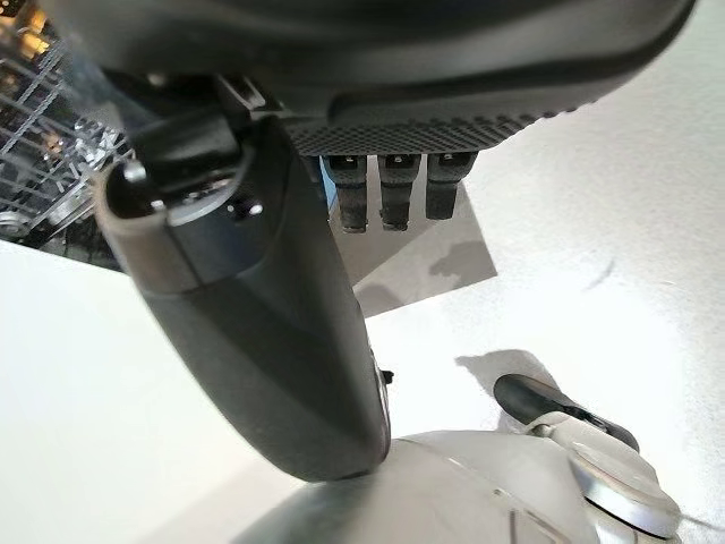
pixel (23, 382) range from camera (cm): 30.1
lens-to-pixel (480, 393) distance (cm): 59.8
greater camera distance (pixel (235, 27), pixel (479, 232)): pixel (479, 232)
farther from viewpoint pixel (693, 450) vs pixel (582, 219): pixel (582, 219)
